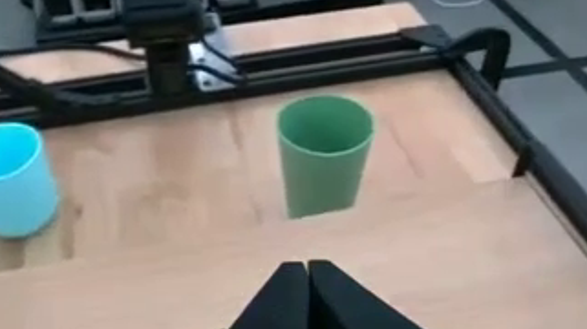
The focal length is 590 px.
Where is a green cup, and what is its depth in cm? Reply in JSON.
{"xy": [326, 123], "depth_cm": 53.8}
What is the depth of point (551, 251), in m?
0.376
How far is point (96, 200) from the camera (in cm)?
63.2
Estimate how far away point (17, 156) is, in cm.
58.5
